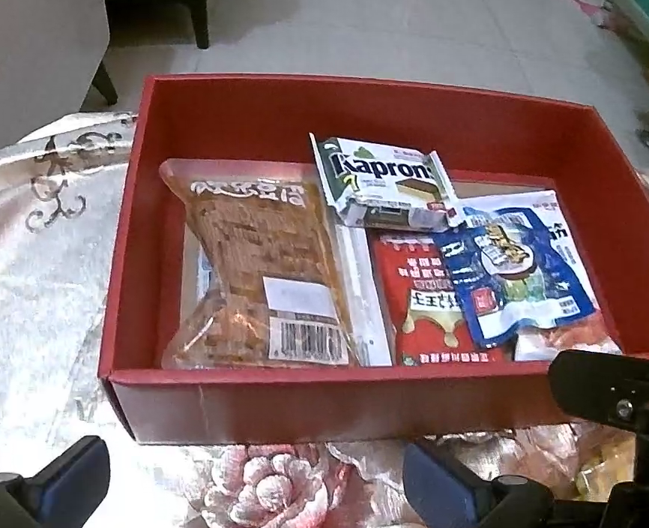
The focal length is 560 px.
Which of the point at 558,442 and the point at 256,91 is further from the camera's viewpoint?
the point at 256,91

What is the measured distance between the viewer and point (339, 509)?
23.0cm

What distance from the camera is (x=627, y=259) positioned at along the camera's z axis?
301mm

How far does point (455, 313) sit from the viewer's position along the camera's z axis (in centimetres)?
28.4

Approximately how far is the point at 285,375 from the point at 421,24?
1.03 m

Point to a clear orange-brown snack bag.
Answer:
(257, 268)

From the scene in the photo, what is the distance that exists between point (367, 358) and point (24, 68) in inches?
16.67

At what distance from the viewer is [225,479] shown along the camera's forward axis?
23.0 centimetres

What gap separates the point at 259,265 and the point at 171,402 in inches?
2.98

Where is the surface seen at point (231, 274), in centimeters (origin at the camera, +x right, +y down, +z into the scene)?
(-3.9, 0.4, 23.7)

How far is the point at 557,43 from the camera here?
110.2 cm

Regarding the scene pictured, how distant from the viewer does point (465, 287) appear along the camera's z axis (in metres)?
0.29

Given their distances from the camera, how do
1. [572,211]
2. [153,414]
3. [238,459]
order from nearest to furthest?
[153,414] → [238,459] → [572,211]

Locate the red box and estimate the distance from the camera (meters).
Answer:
(327, 112), 0.320 meters

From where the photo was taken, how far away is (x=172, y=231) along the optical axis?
10.97 inches

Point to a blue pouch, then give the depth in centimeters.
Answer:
(521, 277), 27.9 centimeters

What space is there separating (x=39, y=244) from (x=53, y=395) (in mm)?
98

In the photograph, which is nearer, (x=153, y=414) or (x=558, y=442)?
(x=153, y=414)

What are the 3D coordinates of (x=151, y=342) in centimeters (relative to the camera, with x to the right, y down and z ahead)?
(-7.4, 3.3, 23.0)

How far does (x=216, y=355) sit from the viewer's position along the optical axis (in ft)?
0.71
